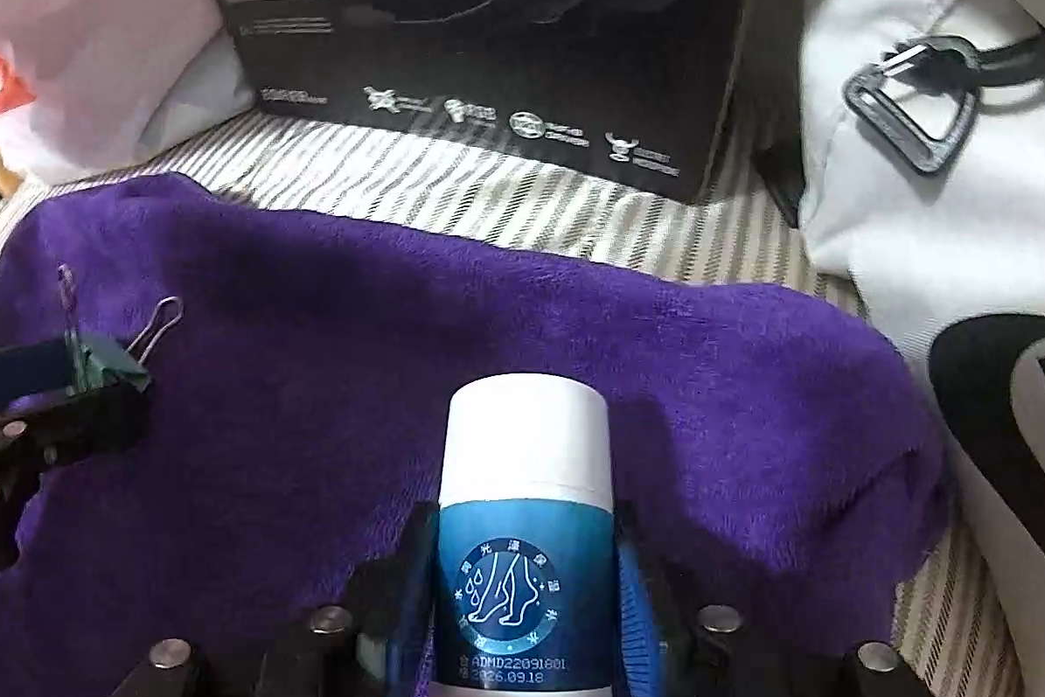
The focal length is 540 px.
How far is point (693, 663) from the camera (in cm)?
6.8
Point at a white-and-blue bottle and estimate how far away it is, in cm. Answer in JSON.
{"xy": [524, 596], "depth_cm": 8.6}
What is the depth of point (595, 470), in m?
0.101
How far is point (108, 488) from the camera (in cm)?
13.3
